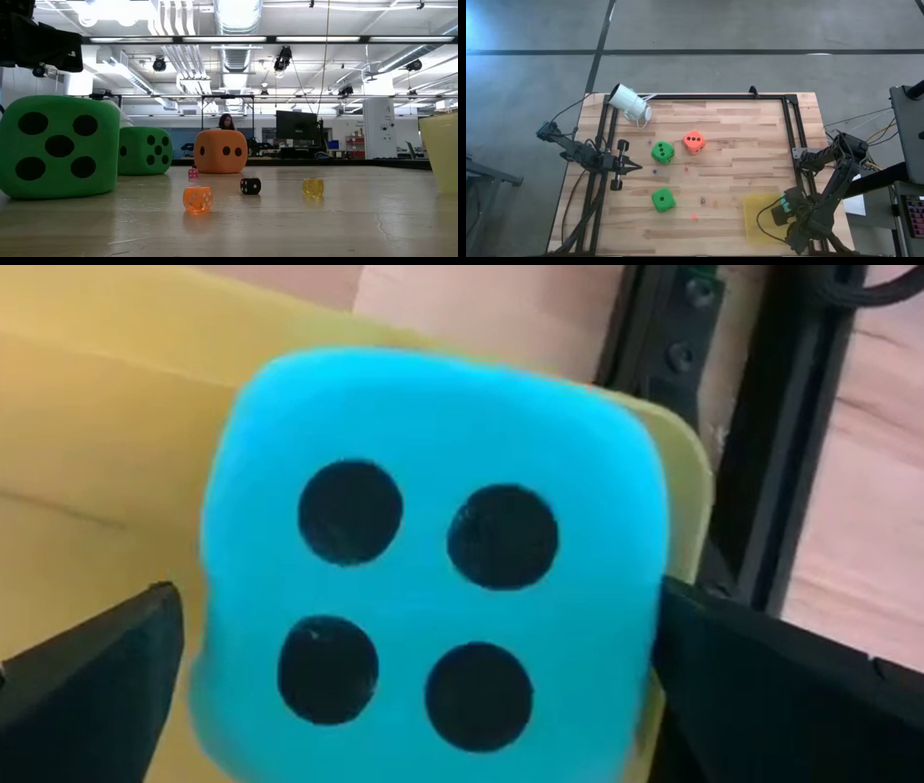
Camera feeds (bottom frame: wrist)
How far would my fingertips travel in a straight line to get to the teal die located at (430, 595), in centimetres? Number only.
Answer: 0.5
